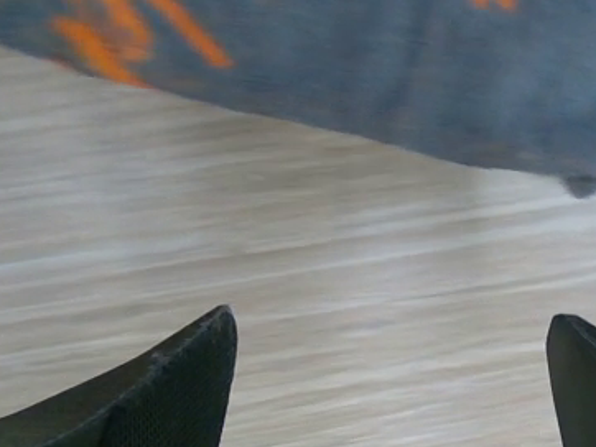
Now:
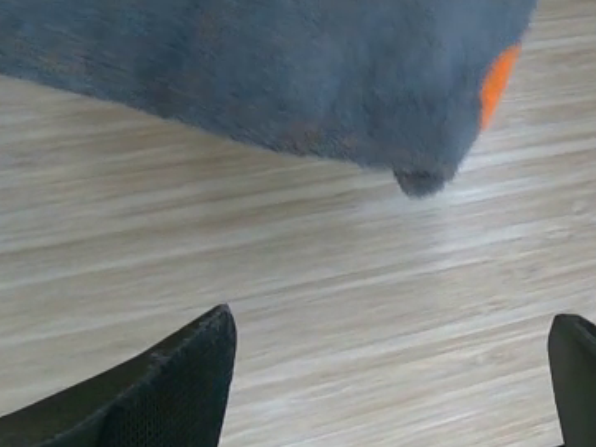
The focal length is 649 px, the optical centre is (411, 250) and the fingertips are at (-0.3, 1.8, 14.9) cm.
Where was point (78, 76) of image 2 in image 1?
[329, 119]
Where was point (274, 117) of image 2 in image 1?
[468, 140]
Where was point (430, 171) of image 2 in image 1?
[592, 175]
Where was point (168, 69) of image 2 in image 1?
[393, 110]
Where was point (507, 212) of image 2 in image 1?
out of view
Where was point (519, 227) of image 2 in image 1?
out of view
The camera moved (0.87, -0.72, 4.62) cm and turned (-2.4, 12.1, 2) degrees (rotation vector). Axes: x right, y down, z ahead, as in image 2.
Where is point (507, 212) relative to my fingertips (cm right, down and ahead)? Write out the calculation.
Match in image 1: out of view, so can't triangulate
Depth by eye ~ 22.4 cm
Right of the camera = (x - centre x) * depth / focal length = (507 - 411) * 22.4 / 649 = 3.3 cm
Down from the camera = (y - centre y) * depth / focal length = (212 - 250) * 22.4 / 649 = -1.3 cm
Offset = (right, down, depth) - fingertips = (3.3, -1.3, 22.4) - (-0.3, 1.8, 14.9) = (3.6, -3.1, 7.5) cm
Between the fingers? no
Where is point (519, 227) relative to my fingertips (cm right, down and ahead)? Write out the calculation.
Match in image 1: out of view, so can't triangulate
Depth by eye ~ 22.8 cm
Right of the camera = (x - centre x) * depth / focal length = (519 - 411) * 22.8 / 649 = 3.8 cm
Down from the camera = (y - centre y) * depth / focal length = (227 - 250) * 22.8 / 649 = -0.8 cm
Offset = (right, down, depth) - fingertips = (3.8, -0.8, 22.8) - (-0.3, 1.8, 14.9) = (4.1, -2.6, 7.9) cm
Between the fingers? no
